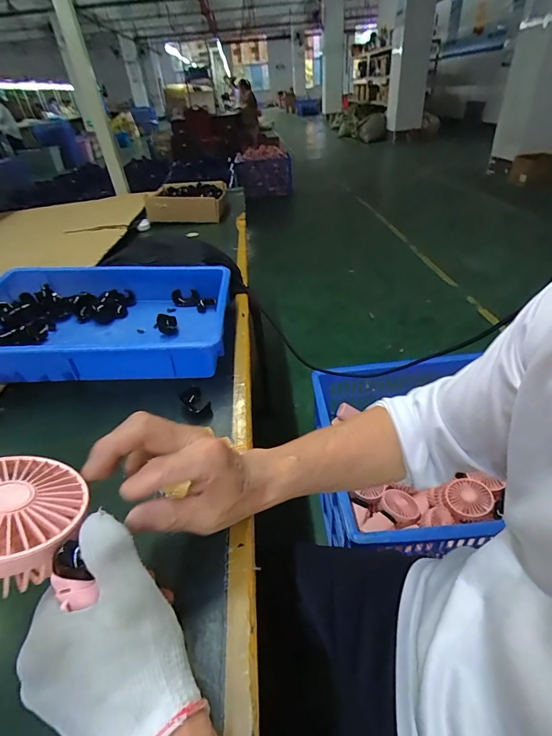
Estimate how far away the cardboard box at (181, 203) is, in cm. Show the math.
Edges: (145, 202), (226, 202)
Actual size: about 23.1 cm
Size in pixels = 226 - 145 = 81 px
Focal length: about 370 px
Distance = focal length * actual size / size in pixels = 370 * 23.1 / 81 = 105.5 cm
